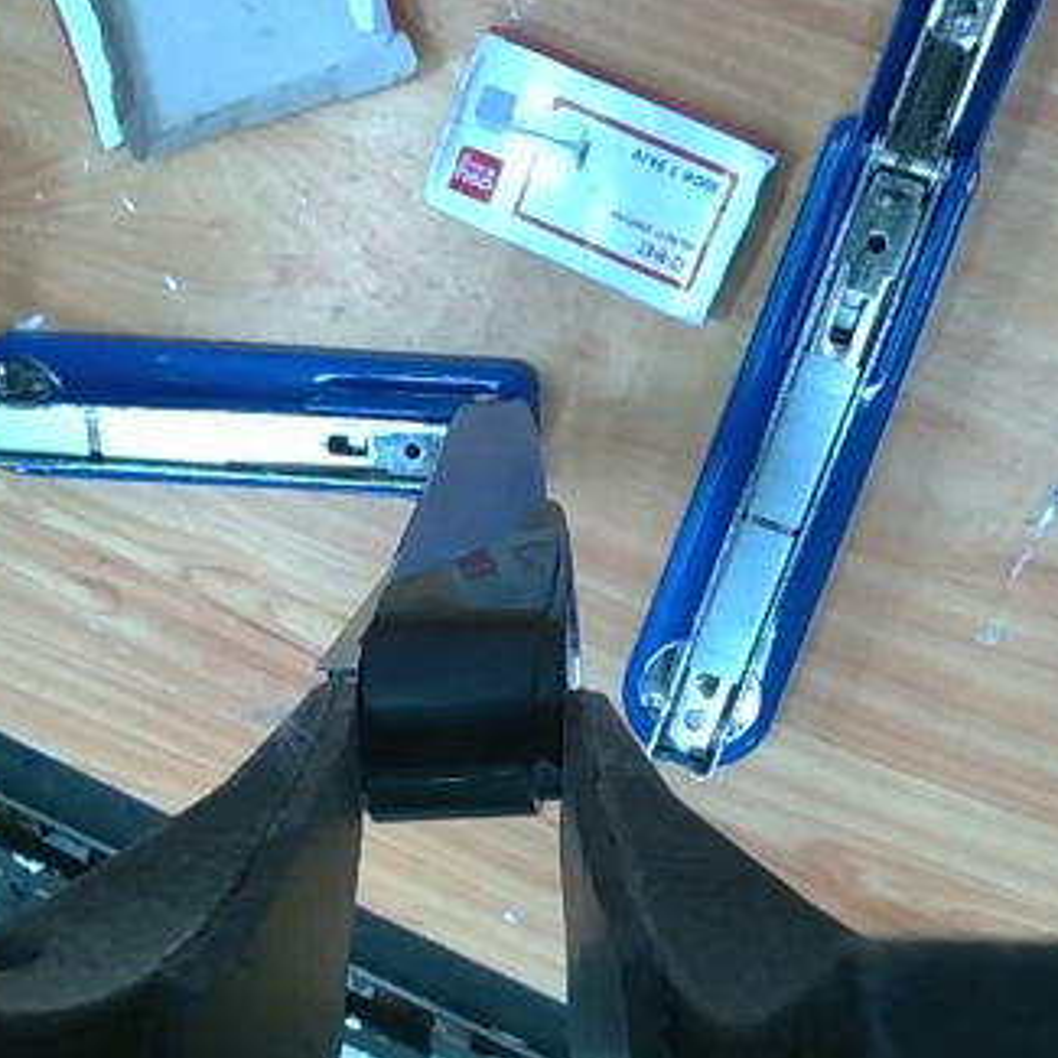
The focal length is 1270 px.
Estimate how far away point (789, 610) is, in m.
0.281
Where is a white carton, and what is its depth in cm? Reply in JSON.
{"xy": [568, 164], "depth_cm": 26.9}
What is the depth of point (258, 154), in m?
0.298
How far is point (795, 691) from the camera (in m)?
0.307
